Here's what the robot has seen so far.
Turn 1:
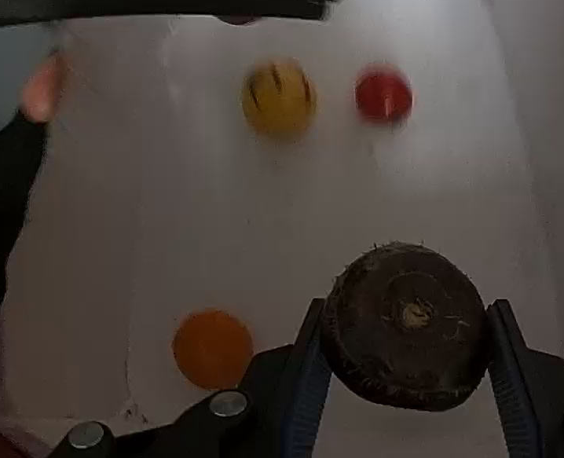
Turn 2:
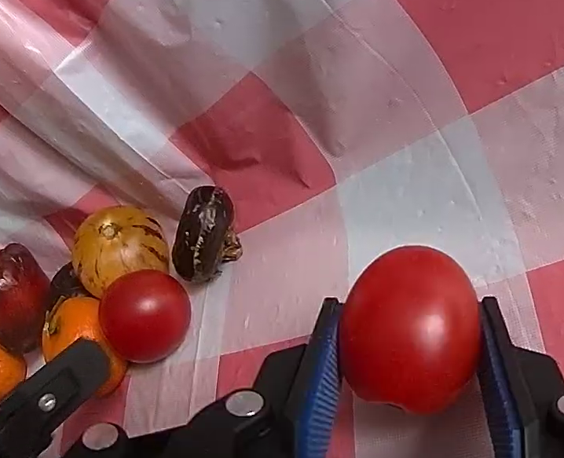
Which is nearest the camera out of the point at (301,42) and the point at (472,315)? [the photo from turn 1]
point at (472,315)
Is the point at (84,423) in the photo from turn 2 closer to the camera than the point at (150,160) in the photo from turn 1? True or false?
True.
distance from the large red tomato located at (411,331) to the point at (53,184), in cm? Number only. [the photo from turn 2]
19.8
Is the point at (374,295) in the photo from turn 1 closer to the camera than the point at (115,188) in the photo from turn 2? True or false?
True.
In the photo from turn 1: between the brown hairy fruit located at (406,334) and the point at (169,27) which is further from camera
point at (169,27)
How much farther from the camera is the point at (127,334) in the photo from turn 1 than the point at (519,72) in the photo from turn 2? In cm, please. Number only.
14.0
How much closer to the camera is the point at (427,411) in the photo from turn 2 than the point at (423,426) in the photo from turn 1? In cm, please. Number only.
11.4
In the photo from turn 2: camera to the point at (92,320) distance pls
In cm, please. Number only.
19.6
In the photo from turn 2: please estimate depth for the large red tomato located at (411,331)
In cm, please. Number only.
9.8
